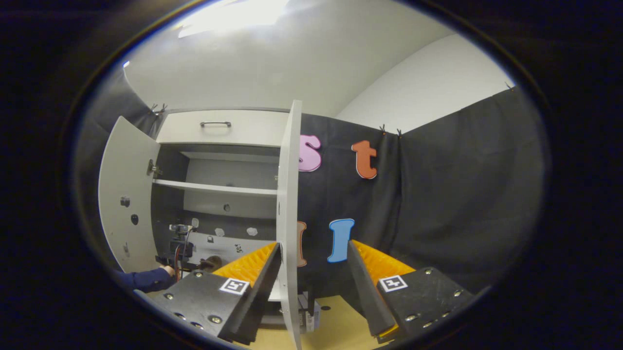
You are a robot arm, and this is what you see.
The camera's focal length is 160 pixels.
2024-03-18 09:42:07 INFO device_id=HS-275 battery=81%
Tell me: point (370, 148) or the handle at (216, 123), which is nearer the camera?
Answer:
the handle at (216, 123)
When you look at this picture and think about how far things are from the camera, which would you say is nearer, point (204, 119) or point (205, 207)?
Answer:
point (204, 119)
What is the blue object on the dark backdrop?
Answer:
A letter I
What distance is the white shelf at (214, 187) from the camera at?
Answer:
39.5 cm
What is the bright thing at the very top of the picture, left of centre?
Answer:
A ceiling light
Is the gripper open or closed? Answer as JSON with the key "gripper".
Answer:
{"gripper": "open"}
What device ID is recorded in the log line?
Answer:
HS-275
